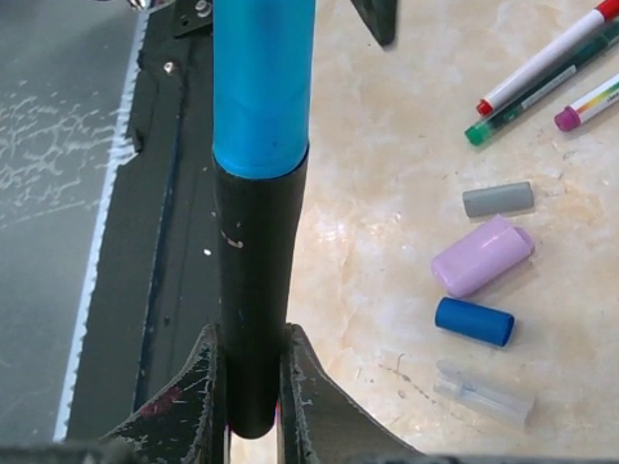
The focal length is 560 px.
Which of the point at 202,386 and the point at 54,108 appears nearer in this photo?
the point at 202,386

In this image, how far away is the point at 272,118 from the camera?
0.274 ft

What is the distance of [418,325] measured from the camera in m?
0.272

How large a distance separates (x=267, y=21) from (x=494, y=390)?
0.682 ft

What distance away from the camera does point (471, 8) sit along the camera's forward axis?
0.338 m

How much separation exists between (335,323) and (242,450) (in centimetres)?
8.2

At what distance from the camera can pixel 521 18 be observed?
319mm

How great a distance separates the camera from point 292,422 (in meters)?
0.084

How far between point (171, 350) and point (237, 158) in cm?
26.5

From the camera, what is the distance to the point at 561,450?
22.4 centimetres

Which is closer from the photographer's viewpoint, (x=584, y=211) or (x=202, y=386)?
(x=202, y=386)

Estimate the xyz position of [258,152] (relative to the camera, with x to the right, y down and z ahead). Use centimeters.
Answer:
(-0.8, -1.2, 8.6)

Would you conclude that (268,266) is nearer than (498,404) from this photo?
Yes

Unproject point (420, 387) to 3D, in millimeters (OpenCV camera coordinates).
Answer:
(51, 73, 259)

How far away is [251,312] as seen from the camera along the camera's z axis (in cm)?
10.7

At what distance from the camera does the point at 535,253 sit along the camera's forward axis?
262 millimetres

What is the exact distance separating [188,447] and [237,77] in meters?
0.052

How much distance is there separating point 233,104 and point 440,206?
224mm

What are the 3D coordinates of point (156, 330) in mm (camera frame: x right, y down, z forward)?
(-96, 62, 338)

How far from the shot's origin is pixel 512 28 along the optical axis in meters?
0.319

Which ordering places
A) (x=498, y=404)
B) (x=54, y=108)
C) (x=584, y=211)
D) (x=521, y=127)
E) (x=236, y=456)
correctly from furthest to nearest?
(x=54, y=108) → (x=521, y=127) → (x=584, y=211) → (x=498, y=404) → (x=236, y=456)

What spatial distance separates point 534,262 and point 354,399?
0.346ft

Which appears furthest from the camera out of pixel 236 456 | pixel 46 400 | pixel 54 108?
pixel 54 108
